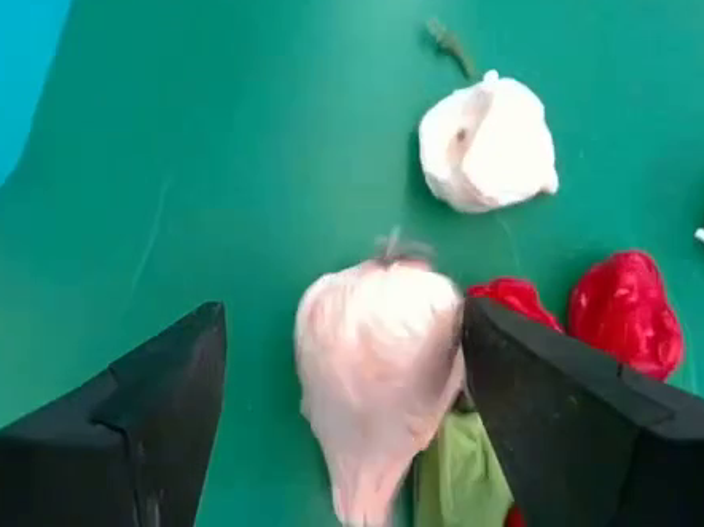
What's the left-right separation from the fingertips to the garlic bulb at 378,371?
Right by 7 mm

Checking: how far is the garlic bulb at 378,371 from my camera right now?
Around 94 mm

